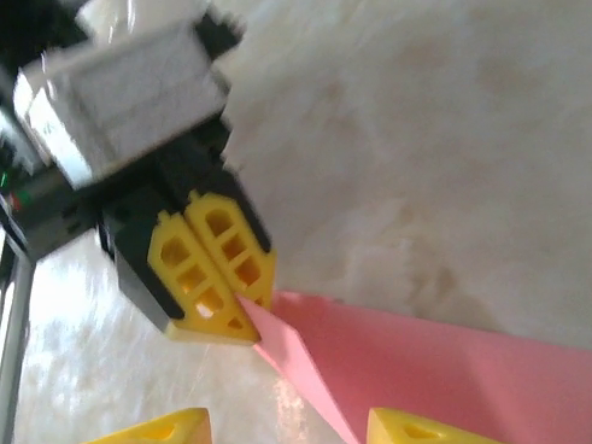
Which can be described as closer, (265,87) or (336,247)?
(336,247)

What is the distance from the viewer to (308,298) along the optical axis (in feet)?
0.69

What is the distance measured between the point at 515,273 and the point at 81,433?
236mm

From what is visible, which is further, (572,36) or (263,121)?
(263,121)

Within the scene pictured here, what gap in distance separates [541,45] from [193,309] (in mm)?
186

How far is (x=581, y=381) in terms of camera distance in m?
0.15

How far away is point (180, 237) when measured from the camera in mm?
174

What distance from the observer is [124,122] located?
11.4 centimetres

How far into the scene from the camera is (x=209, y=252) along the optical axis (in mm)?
181

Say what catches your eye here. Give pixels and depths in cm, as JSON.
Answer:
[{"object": "paper plane", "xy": [444, 375], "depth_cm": 16.7}]

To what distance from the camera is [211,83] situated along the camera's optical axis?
0.13m

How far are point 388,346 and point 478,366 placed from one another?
0.04 metres

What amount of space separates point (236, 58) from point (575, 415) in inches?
11.50

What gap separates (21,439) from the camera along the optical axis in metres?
0.28

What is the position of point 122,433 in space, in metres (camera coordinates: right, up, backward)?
(-0.029, -0.035, -0.076)

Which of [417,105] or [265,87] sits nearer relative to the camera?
[417,105]

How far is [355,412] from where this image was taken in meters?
0.18

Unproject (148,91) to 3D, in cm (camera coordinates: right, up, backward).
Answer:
(-3.6, 3.2, -11.8)
